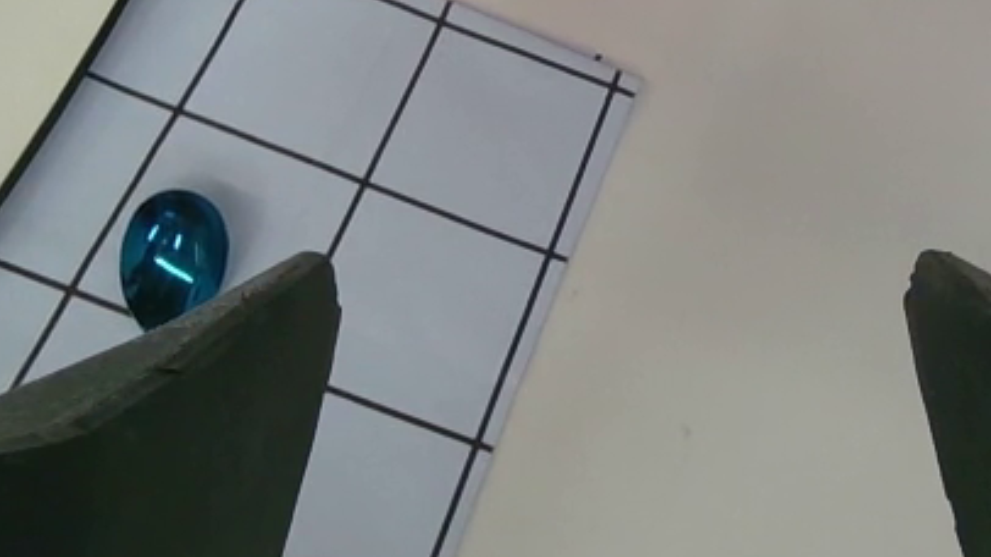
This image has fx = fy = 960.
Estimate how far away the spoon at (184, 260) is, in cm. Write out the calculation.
Actual span ~ 3.7 cm
Edge pixels: (120, 260), (225, 260)
Apparent span = 225 - 120 = 105 px
Distance from the camera = focal length * actual span / apparent span = 960 * 3.7 / 105 = 33.8 cm
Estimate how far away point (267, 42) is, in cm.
41.2
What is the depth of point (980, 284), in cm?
12.4
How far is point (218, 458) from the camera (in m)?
0.11
